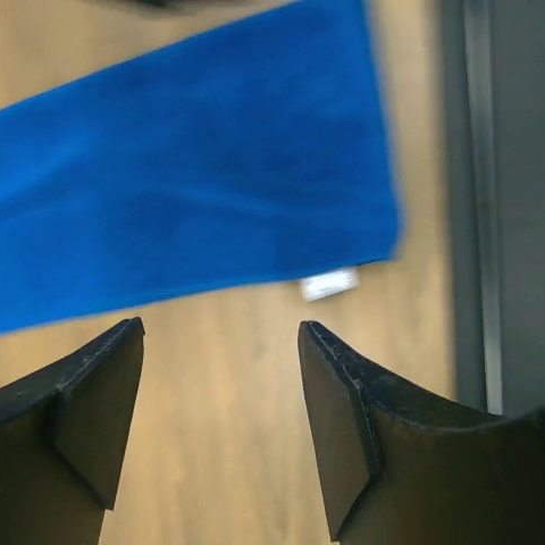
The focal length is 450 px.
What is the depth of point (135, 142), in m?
0.275
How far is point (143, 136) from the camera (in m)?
0.273
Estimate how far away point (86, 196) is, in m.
0.292
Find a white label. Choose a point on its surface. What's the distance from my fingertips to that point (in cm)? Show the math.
Where the fingertips would meet: at (219, 327), depth ≈ 14.9 cm
White label: at (328, 284), depth ≈ 25.0 cm
Forward = object depth - fingertip depth = 25.0 - 14.9 = 10.1 cm
Right of the fingertips ≈ 5.7 cm
Down from the fingertips ≈ -1.3 cm
Total distance = √(forward² + right² + down²) = √(10.1² + 5.7² + (-1.3)²) = 11.7 cm
